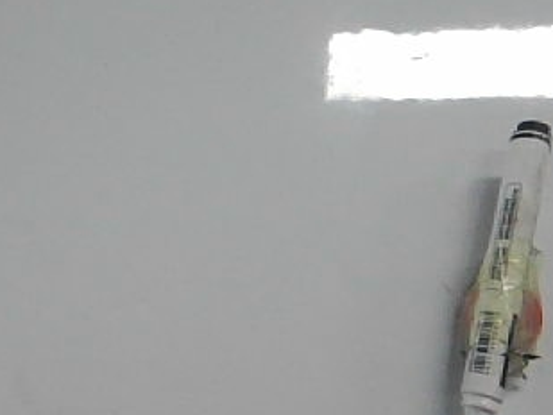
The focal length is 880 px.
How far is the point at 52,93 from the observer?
1.248 feet

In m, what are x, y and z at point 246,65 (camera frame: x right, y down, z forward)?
(-0.014, -0.062, 0.393)

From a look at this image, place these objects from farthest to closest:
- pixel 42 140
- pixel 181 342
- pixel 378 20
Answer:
pixel 378 20, pixel 42 140, pixel 181 342

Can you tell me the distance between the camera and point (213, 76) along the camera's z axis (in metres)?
0.39

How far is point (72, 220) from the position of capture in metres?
0.36

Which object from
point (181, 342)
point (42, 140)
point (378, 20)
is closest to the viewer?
point (181, 342)

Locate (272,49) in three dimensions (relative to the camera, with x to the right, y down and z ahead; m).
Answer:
(-0.002, -0.070, 0.397)

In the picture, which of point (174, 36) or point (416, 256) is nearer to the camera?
point (416, 256)

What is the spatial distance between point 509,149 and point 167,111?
14.1cm

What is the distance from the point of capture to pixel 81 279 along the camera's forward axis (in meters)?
0.35

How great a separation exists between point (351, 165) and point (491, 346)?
0.10 meters

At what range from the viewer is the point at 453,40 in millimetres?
404

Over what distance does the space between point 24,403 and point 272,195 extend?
0.431 feet

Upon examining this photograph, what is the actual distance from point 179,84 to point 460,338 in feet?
0.52

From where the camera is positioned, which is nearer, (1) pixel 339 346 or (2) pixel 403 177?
(1) pixel 339 346

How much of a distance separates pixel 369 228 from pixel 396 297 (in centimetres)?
3.1

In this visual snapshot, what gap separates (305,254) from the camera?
1.186ft

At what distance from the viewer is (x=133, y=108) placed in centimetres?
38.1

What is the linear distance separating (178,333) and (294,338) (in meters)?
0.05

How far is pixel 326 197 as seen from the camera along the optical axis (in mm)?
372

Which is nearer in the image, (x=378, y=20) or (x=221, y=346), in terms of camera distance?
(x=221, y=346)

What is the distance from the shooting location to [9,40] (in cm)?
39.0

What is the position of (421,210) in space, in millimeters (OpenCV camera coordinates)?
(59, 1, 373)
